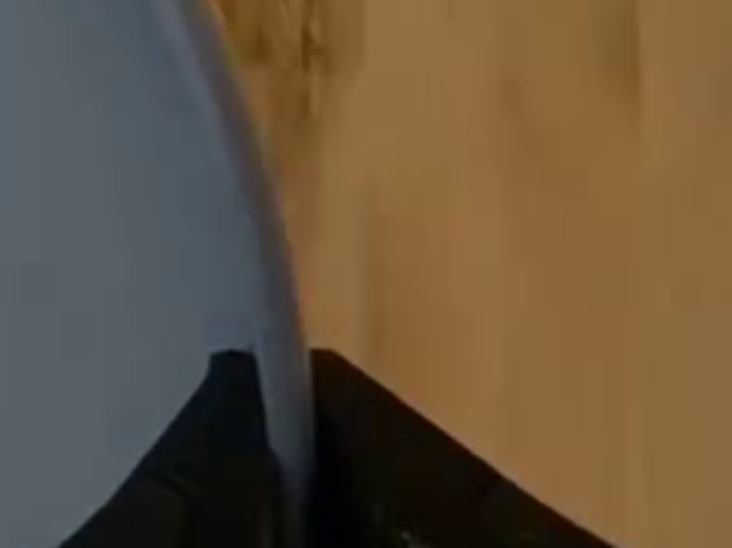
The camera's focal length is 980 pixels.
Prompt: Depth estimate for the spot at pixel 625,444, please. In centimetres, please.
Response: 34.0 cm

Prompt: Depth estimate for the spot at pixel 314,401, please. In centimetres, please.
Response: 9.3 cm

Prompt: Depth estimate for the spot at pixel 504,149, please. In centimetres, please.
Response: 34.1 cm

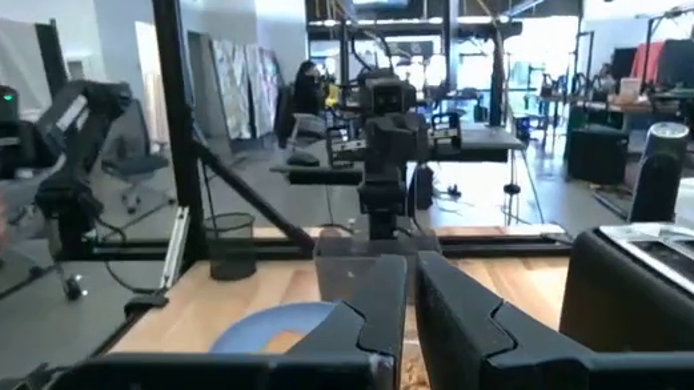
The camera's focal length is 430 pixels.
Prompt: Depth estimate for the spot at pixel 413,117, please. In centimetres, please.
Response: 56.1 cm

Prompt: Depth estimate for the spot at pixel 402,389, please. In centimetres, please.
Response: 37.1 cm

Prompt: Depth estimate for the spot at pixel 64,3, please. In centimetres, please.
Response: 415.6 cm

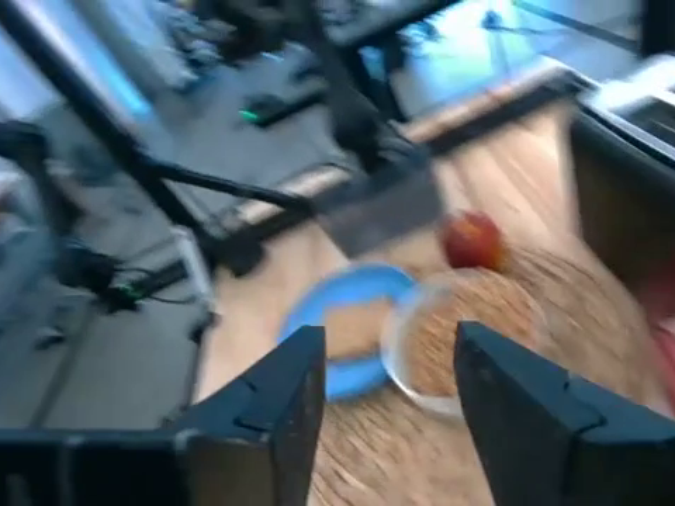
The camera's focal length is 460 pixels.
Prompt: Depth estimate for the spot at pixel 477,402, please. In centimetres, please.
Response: 9.4 cm

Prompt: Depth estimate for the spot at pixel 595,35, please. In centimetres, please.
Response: 258.4 cm

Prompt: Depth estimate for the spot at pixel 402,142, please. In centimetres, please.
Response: 79.4 cm

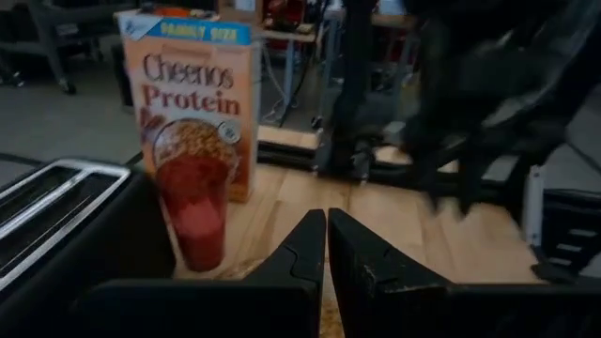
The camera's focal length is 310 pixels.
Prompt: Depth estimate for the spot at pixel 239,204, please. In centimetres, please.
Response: 58.9 cm

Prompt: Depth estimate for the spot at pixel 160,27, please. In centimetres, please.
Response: 45.8 cm

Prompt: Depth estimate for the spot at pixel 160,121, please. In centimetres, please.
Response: 53.7 cm

